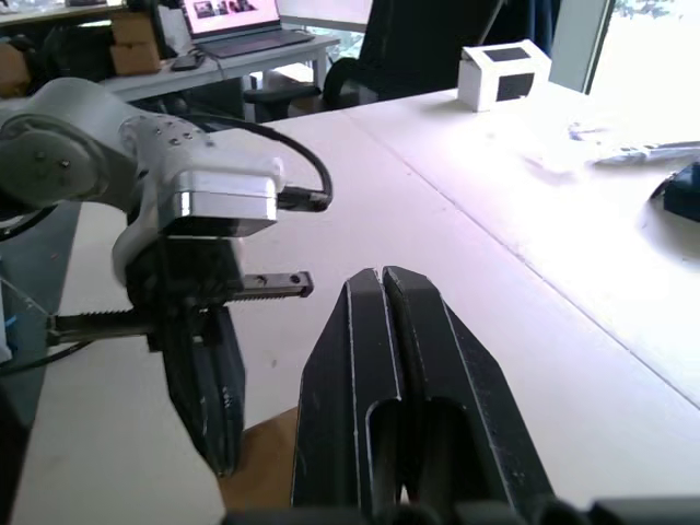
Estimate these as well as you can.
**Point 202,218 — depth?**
17.4 centimetres

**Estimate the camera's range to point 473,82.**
65.7 centimetres

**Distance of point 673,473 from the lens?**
22.6 centimetres

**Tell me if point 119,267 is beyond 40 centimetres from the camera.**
no

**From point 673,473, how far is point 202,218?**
26.6 centimetres

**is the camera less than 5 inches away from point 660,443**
no

